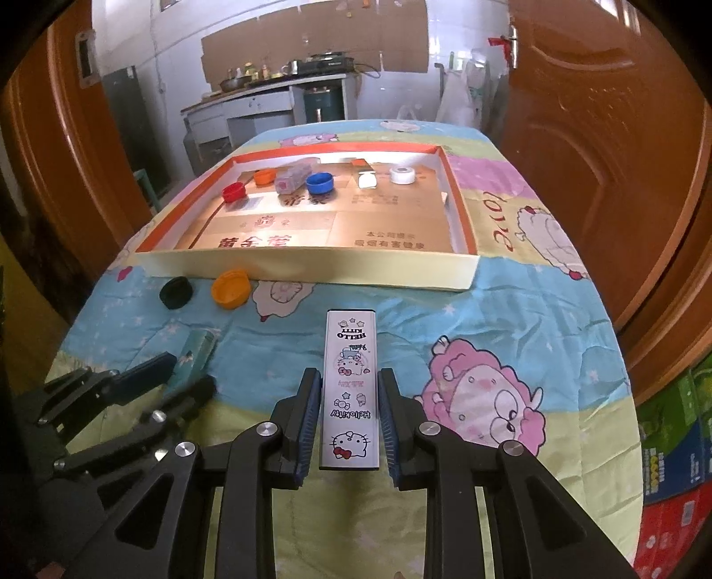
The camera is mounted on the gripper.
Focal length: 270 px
Tell me how far into the scene the black cap at pixel x=177, y=292 sits, measured from the camera. Report lengths in millimetres. Answer in JSON.
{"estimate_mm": 196}
Need depth of the orange cap at pixel x=230, y=288 from the camera. Report lengths in millimetres. Answer in JSON.
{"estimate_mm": 194}
Estimate the distance between the camera and the surface at x=555, y=257. Report lengths in millimetres. Answer in JSON.
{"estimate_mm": 203}
What's nearer the camera in this picture, the flat cardboard tray at pixel x=307, y=263 or the white Hello Kitty box at pixel x=350, y=383? Answer in JSON.
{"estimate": "white Hello Kitty box"}
What is the distance between the camera and the surface at x=551, y=397 in millimetres? Answer in JSON.
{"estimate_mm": 126}
Work out how far the surface at x=318, y=206 is from the camera's viewpoint. Report lengths in millimetres. Answer in JSON.
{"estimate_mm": 260}
Is the surface at x=232, y=132 less than 700 mm away from where the picture was taken? Answer in JSON.
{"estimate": false}
